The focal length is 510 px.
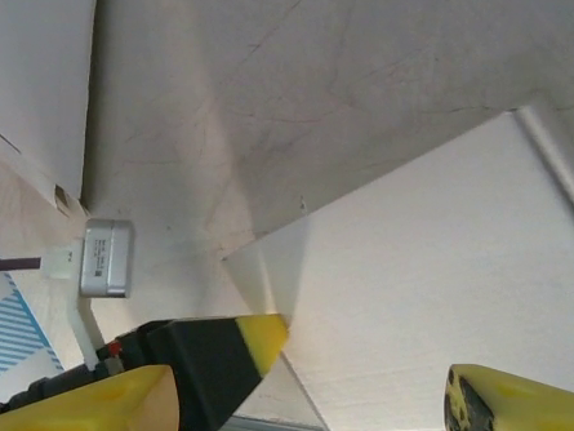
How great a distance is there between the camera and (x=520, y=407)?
0.073m

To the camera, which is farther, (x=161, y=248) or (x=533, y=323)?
(x=161, y=248)

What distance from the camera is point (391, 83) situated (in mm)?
228

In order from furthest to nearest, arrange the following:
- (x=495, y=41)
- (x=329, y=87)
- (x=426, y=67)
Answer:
(x=329, y=87), (x=426, y=67), (x=495, y=41)

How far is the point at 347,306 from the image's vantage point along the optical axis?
264mm

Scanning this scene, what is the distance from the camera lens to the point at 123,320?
1.648 ft

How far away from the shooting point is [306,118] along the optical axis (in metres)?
0.265

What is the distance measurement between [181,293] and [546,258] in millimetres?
295

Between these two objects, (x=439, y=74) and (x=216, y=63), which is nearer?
(x=439, y=74)

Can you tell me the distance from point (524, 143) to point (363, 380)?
0.159 metres

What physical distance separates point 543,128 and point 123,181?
1.023 feet

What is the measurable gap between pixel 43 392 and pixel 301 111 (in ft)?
0.632

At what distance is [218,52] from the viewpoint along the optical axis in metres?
0.283

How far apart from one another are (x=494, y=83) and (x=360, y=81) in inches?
2.44

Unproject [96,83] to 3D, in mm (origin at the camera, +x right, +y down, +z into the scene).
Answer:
(-138, -96, 366)

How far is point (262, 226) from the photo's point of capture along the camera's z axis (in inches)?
12.67

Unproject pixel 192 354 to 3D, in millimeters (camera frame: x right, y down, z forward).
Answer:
(-47, 69, 257)

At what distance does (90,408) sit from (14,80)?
389mm

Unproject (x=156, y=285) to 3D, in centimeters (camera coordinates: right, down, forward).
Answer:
(-11.0, 5.9, 43.4)

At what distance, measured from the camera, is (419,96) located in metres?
0.222

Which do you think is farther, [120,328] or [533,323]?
[120,328]

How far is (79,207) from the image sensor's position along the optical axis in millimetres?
456

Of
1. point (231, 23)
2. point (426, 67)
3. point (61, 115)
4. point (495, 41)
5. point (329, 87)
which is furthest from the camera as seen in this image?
point (61, 115)
